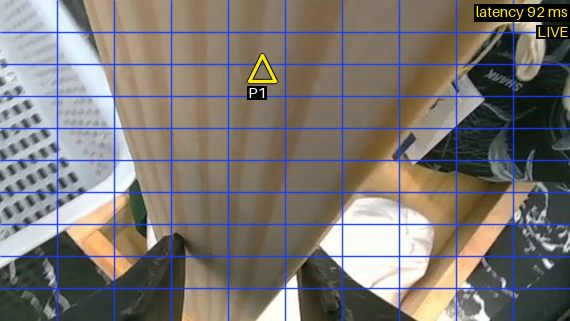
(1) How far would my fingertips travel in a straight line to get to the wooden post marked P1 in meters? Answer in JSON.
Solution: {"answer_m": 0.090}
